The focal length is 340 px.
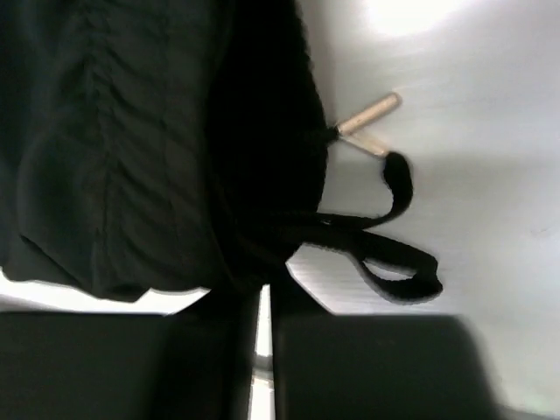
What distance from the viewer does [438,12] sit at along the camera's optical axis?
9.0cm

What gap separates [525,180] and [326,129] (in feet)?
0.212

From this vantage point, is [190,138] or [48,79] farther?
[48,79]

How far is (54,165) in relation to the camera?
4.61 inches

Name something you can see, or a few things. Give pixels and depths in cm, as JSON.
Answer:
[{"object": "shorts", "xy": [131, 131], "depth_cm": 9.3}, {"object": "looped drawstring", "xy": [385, 262], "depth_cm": 14.0}]

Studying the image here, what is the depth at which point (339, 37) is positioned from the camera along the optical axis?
102mm

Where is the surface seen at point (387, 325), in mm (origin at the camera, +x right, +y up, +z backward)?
(10, -11, -33)

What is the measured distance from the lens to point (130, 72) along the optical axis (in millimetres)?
91

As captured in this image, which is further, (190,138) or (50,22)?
(50,22)

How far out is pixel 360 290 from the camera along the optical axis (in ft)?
0.524

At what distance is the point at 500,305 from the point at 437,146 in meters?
0.075

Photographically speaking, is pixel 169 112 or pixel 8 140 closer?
pixel 169 112

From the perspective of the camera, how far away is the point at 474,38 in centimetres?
9.0

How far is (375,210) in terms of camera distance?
0.433ft

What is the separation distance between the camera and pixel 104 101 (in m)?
0.095

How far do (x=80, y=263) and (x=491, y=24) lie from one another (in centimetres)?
15.0

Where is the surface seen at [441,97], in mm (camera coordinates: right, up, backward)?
(48, 35, -101)

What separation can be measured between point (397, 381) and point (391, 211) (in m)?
0.106
